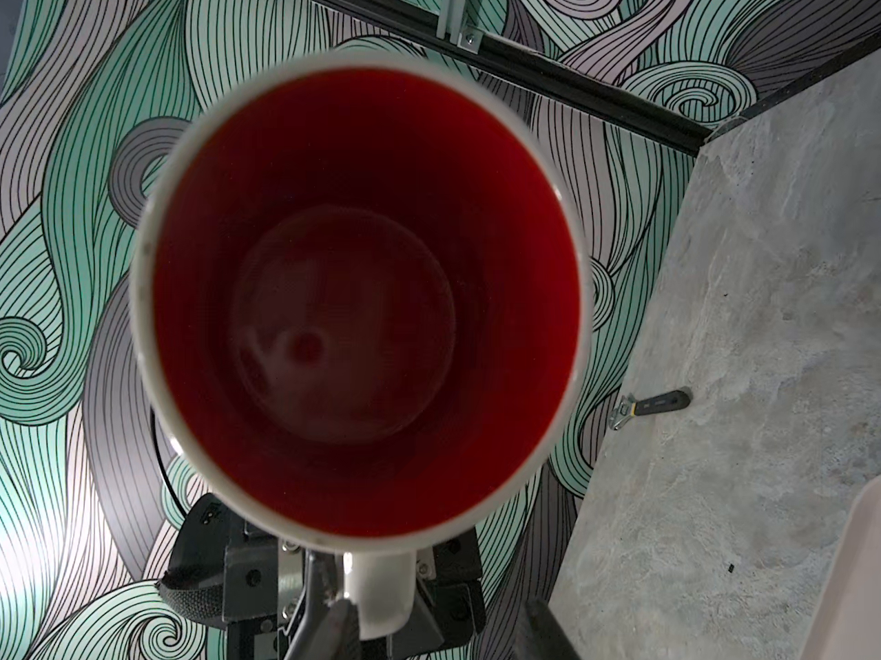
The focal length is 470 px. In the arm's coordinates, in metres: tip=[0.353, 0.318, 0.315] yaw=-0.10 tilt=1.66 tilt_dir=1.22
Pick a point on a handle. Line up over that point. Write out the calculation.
Handle: at (377, 574)
Going straight down, the gripper lands: right of the image
Gap right in the image: about -0.001 m
Gap up in the image: about 0.010 m
Image right, in the arm's axes = (cos(yaw), sin(yaw)) = (cos(-0.10), sin(-0.10)) = (0.995, -0.100)
Image up, in the arm's axes = (-sin(yaw), cos(yaw)) = (0.100, 0.995)
Move = gap right * image right + gap up * image up = -0.001 * (0.995, -0.100) + 0.010 * (0.100, 0.995) = (0.000, 0.010) m
New position = tip + move = (0.353, 0.318) + (0.000, 0.010) = (0.353, 0.328) m
Distance to move = sqrt(0.000^2 + 0.010^2) = 0.010 m
Lined up before the move (within 0.02 m)? 0.010 < 0.02, so yes
